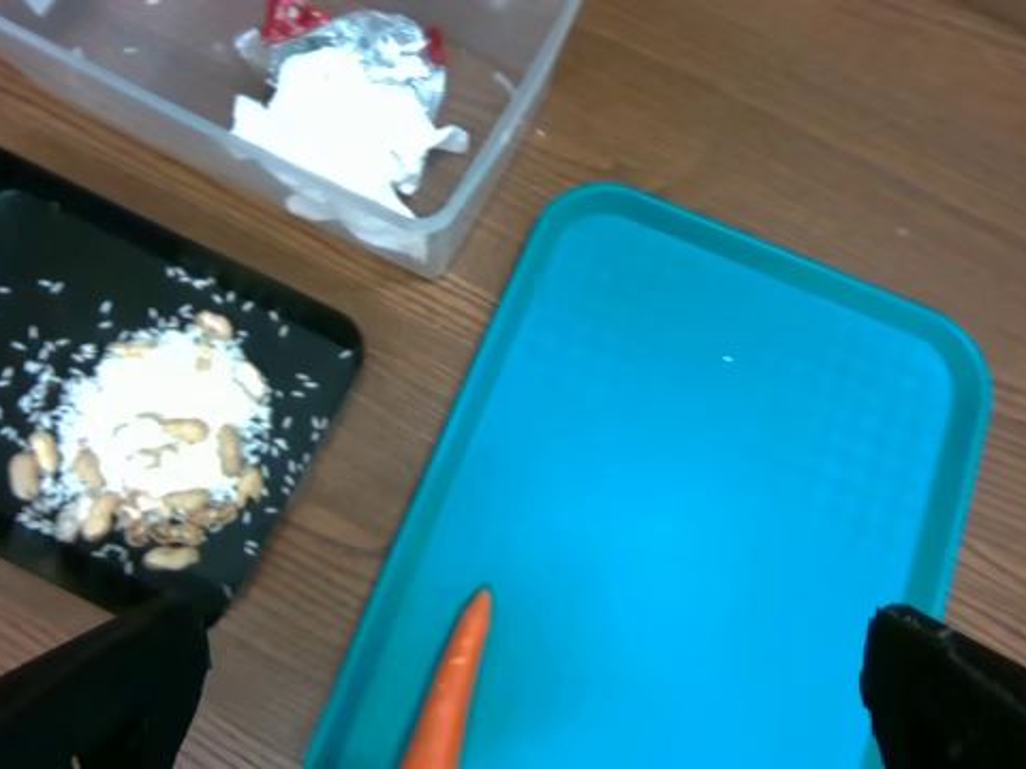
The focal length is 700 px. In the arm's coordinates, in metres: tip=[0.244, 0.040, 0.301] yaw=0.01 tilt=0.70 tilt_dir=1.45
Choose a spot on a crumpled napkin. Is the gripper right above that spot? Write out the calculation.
Crumpled napkin: at (353, 118)
Going straight down, the gripper lands at: (470, 574)
Error right in the image ~ -0.079 m
Error up in the image ~ 0.260 m
Image right, in the arm's axes = (cos(yaw), sin(yaw)) = (cos(0.01), sin(0.01)) = (1.000, 0.010)
Image up, in the arm's axes = (-sin(yaw), cos(yaw)) = (-0.010, 1.000)
Move = error right * image right + error up * image up = -0.079 * (1.000, 0.010) + 0.260 * (-0.010, 1.000) = (-0.082, 0.259) m
New position = tip + move = (0.244, 0.040) + (-0.082, 0.259) = (0.162, 0.299) m
Distance to move = sqrt((-0.082)**2 + 0.259**2) = 0.272 m
Lined up (within 0.02 m)? 0.272 >= 0.02, so no
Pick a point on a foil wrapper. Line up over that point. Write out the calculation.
Foil wrapper: at (375, 33)
Going straight down, the gripper lands at: (470, 574)
Error right in the image ~ -0.068 m
Error up in the image ~ 0.305 m
Image right, in the arm's axes = (cos(yaw), sin(yaw)) = (cos(0.01), sin(0.01)) = (1.000, 0.010)
Image up, in the arm's axes = (-sin(yaw), cos(yaw)) = (-0.010, 1.000)
Move = error right * image right + error up * image up = -0.068 * (1.000, 0.010) + 0.305 * (-0.010, 1.000) = (-0.071, 0.304) m
New position = tip + move = (0.244, 0.040) + (-0.071, 0.304) = (0.173, 0.344) m
Distance to move = sqrt((-0.071)**2 + 0.304**2) = 0.312 m
Lined up already (within 0.02 m)? 0.312 >= 0.02, so no
